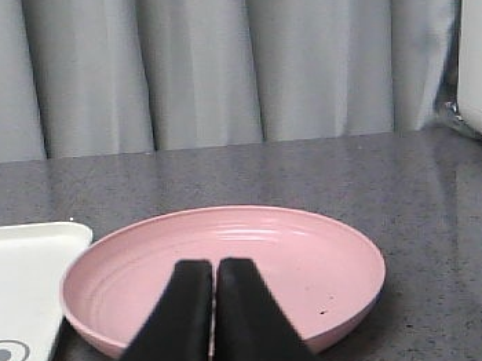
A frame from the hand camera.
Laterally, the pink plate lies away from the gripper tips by 7.2 centimeters to the right.
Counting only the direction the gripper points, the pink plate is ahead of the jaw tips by 28.7 centimeters.
